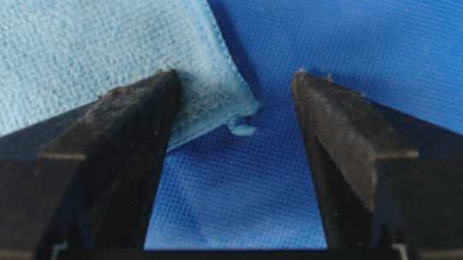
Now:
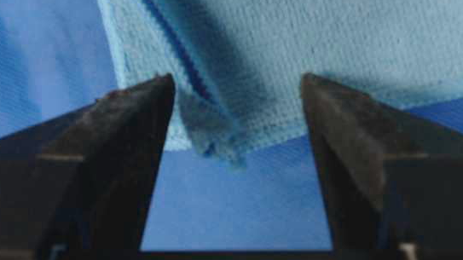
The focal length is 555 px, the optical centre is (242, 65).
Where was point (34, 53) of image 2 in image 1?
out of view
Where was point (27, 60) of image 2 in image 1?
out of view
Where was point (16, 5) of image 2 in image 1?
out of view
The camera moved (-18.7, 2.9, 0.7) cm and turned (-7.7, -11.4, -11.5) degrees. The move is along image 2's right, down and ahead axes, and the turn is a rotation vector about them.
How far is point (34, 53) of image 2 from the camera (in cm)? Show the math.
Same point in image 1: out of view, so can't triangulate
Depth ≈ 18.0 cm
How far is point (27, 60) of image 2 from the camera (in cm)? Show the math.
Same point in image 1: out of view, so can't triangulate
Depth ≈ 18.1 cm
